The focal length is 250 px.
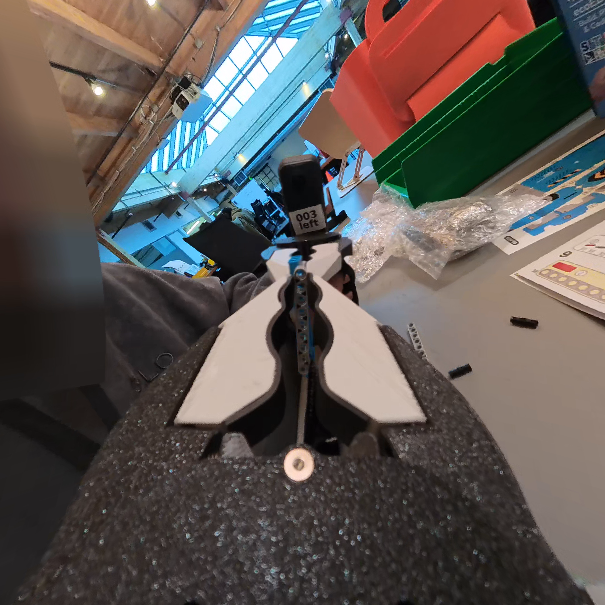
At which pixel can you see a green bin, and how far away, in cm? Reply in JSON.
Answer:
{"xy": [491, 147], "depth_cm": 35.3}

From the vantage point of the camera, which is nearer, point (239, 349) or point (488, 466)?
point (488, 466)

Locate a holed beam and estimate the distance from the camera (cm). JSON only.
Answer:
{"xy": [302, 327], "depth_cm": 14.3}

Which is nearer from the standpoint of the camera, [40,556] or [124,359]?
[40,556]

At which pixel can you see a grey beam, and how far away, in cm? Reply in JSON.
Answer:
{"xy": [417, 337], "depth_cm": 24.3}

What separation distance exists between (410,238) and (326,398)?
30.0 centimetres

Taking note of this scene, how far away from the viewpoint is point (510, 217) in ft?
0.827

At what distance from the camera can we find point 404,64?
470 millimetres

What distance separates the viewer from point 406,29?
45.2 centimetres

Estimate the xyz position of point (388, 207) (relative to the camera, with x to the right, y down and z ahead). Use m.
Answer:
(0.141, -0.155, 0.414)

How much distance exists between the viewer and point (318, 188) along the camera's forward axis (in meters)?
0.274

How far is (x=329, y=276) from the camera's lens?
0.196m

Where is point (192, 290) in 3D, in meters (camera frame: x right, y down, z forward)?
(-0.188, -0.021, 0.435)

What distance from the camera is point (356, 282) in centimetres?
41.6

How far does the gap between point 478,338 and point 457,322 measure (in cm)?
2.7

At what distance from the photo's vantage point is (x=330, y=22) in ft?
16.394

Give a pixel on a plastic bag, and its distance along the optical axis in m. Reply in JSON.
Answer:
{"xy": [425, 229], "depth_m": 0.297}

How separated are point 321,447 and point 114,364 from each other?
0.264m

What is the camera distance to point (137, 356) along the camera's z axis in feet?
1.118

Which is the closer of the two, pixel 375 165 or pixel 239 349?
pixel 239 349

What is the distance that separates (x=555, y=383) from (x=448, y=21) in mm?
620
